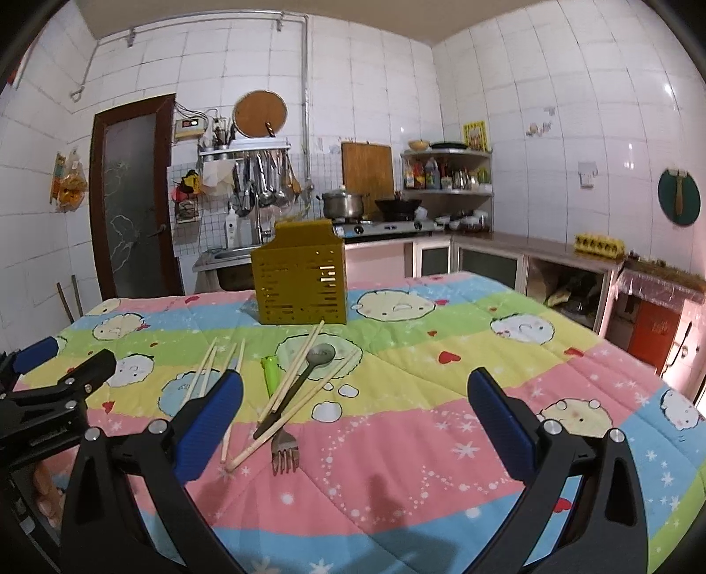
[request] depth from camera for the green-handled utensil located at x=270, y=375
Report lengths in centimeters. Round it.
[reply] 29 centimeters.
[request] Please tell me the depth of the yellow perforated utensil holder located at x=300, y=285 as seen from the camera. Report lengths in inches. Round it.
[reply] 17 inches.
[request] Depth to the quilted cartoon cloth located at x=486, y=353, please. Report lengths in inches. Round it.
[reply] 12 inches.
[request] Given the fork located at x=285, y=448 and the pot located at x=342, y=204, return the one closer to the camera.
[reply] The fork.
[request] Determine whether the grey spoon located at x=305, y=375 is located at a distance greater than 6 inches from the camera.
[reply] Yes.
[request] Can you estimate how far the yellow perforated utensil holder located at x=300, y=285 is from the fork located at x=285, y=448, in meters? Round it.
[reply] 0.28 meters.
